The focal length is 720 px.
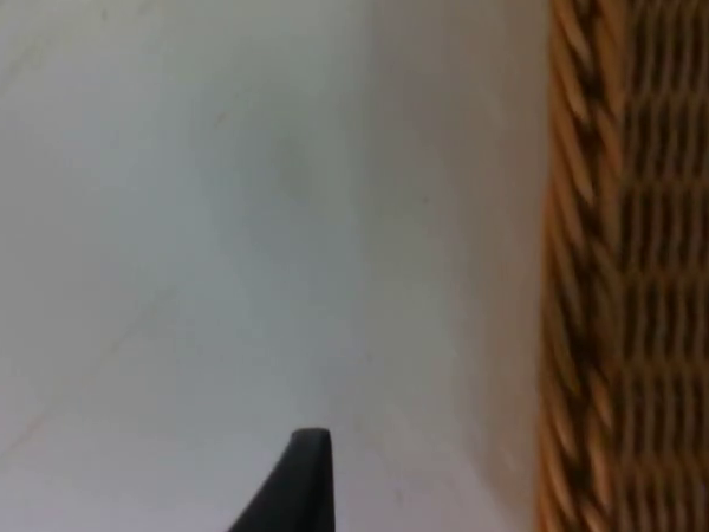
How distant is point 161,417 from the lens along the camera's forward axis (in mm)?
199

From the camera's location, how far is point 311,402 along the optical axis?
0.205m

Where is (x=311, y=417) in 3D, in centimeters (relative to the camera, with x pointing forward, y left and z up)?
(20.4, 1.2, -4.3)

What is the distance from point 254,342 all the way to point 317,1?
0.334 ft

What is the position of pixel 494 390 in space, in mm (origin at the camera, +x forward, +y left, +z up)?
(213, -41, -37)

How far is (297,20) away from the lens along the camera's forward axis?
0.215 m

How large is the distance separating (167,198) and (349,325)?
0.207ft

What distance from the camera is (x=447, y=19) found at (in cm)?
22.1

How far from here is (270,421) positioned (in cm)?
20.3

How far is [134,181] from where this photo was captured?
0.204 meters

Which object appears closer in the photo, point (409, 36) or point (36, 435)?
point (36, 435)

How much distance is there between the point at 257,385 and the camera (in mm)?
203

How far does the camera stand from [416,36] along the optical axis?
0.720ft

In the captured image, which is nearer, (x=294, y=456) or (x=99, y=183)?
(x=294, y=456)

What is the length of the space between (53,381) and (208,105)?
0.286ft

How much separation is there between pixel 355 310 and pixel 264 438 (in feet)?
0.144

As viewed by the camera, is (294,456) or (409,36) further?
(409,36)
